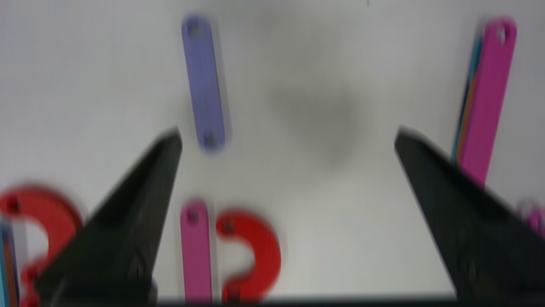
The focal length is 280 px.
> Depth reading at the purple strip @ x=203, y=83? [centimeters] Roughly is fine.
18
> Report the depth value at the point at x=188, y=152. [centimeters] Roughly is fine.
19
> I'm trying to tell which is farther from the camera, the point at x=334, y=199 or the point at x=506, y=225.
point at x=334, y=199
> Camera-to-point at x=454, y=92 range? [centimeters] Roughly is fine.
19
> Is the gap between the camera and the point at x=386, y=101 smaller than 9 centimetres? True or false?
false
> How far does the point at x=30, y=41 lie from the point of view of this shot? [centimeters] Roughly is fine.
18
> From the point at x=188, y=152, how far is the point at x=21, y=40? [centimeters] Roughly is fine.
13
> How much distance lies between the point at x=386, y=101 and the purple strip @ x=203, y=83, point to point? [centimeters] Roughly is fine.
13
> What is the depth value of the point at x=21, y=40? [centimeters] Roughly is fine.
18
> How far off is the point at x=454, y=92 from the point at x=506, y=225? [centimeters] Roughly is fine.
15
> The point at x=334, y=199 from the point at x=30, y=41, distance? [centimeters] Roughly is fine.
23
